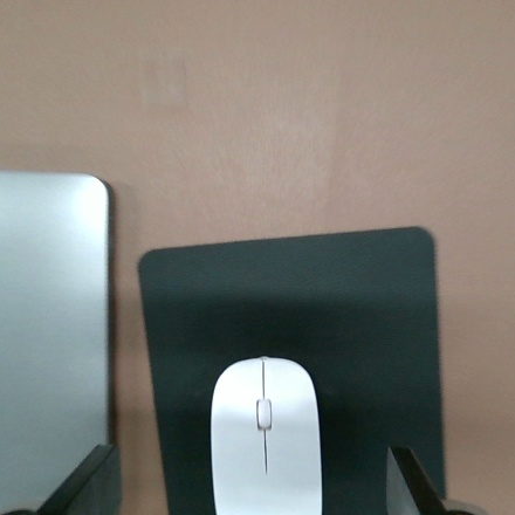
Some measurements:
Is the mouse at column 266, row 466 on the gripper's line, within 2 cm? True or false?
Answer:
false
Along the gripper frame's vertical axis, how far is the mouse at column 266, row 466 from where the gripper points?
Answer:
3.5 cm down
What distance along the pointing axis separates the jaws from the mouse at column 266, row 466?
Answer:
6.3 cm
